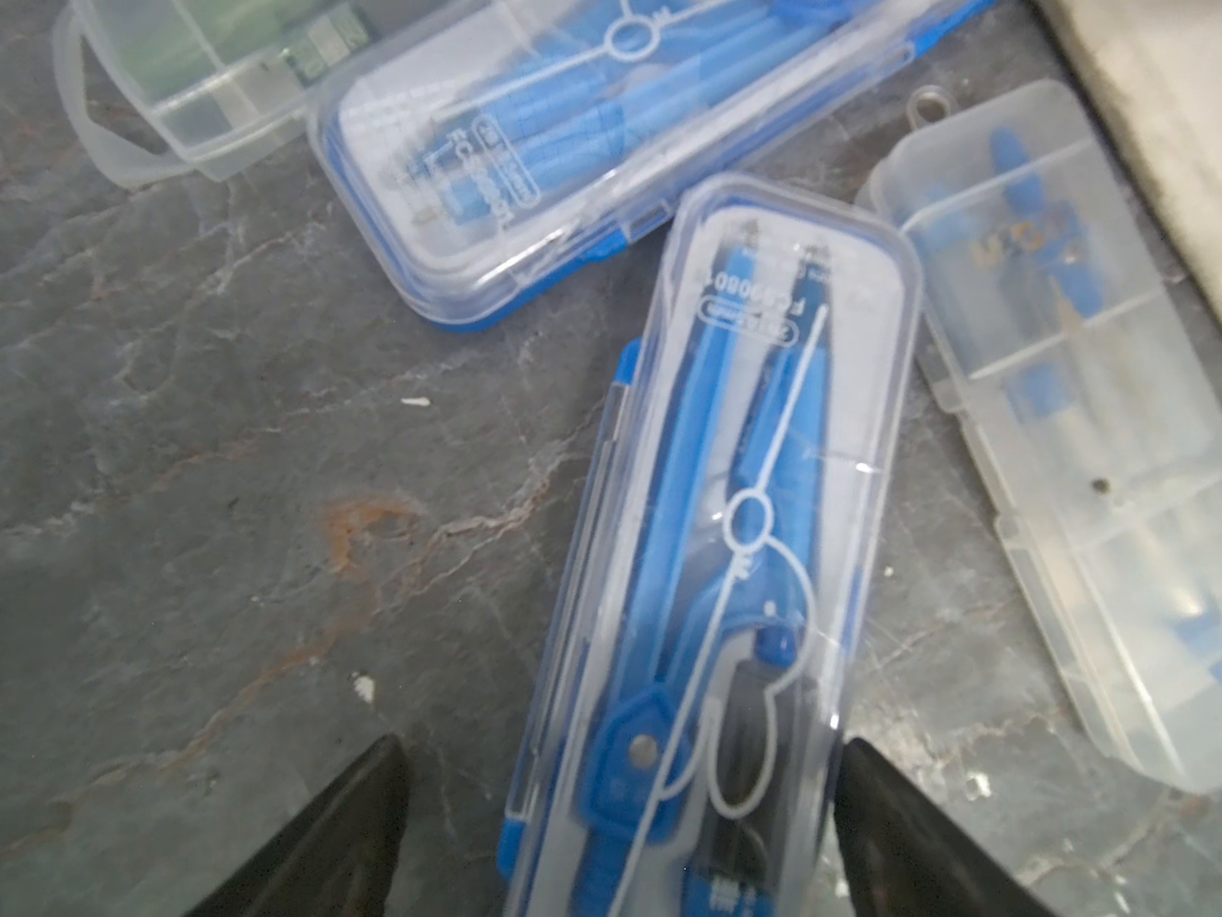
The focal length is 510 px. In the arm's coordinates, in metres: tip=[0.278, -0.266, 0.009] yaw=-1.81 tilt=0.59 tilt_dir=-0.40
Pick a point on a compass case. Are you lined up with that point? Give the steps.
Compass case: pixel (726, 516)
Spot straight below the gripper: (624, 754)
Offset right in the picture ≈ 0.016 m
Offset up in the picture ≈ 0.041 m
Picture right, in the arm's axes = (cos(yaw), sin(yaw)) = (cos(-1.81), sin(-1.81)) = (-0.237, -0.972)
Picture up, in the arm's axes = (-sin(yaw), cos(yaw)) = (0.972, -0.237)
Move = offset right × picture right + offset up × picture up = 0.016 × (-0.237, -0.972) + 0.041 × (0.972, -0.237) = (0.036, -0.025) m
Goal = tip + move = (0.278, -0.266) + (0.036, -0.025) = (0.314, -0.291) m
Length of the move = √(0.036² + (-0.025)²) = 0.044 m
Lined up (within 0.02 m)? 0.044 ≥ 0.02, so no
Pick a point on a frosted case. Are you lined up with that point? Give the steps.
Frosted case: pixel (1102, 443)
Spot straight below the gripper: (624, 754)
Offset right in the picture ≈ 0.090 m
Offset up in the picture ≈ 0.054 m
Picture right, in the arm's axes = (cos(yaw), sin(yaw)) = (cos(-1.81), sin(-1.81)) = (-0.237, -0.972)
Picture up, in the arm's axes = (-sin(yaw), cos(yaw)) = (0.972, -0.237)
Move = offset right × picture right + offset up × picture up = 0.090 × (-0.237, -0.972) + 0.054 × (0.972, -0.237) = (0.031, -0.100) m
Goal = tip + move = (0.278, -0.266) + (0.031, -0.100) = (0.309, -0.366) m
Length of the move = √(0.031² + (-0.100)²) = 0.105 m
Lined up (within 0.02 m)? 0.105 ≥ 0.02, so no
